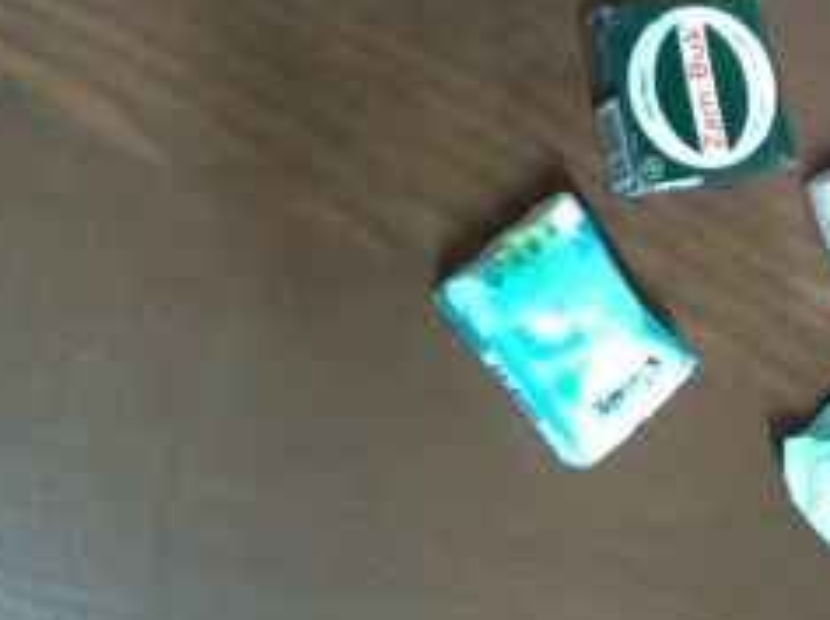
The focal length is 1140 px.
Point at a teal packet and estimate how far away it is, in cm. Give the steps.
Pixel: (548, 313)
Edge pixels: (497, 238), (643, 422)
Size in the image = sqrt((643 - 497)^2 + (422 - 238)^2) = 235 px
Actual size: about 7.6 cm
Depth = focal length * actual size / size in the image = 1140 * 7.6 / 235 = 36.9 cm
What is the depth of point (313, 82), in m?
0.368
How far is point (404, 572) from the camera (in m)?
0.365
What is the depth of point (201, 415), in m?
0.348
